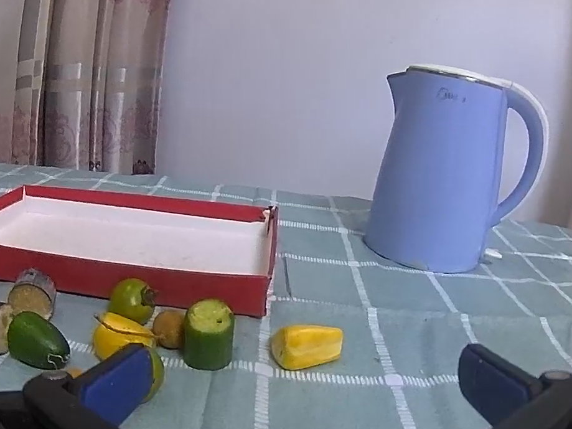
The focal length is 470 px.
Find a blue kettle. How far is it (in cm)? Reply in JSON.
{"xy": [457, 169], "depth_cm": 49.6}
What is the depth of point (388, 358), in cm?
33.6
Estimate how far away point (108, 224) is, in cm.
50.0
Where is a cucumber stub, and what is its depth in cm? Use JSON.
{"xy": [210, 335], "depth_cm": 28.2}
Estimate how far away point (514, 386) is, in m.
0.09
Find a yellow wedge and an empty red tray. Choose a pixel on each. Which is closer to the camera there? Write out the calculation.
Yellow wedge: at (307, 347), depth ≈ 30.5 cm
Empty red tray: at (103, 269), depth ≈ 33.6 cm
Compare the depths: 30.5 < 33.6
Closer to the camera: yellow wedge
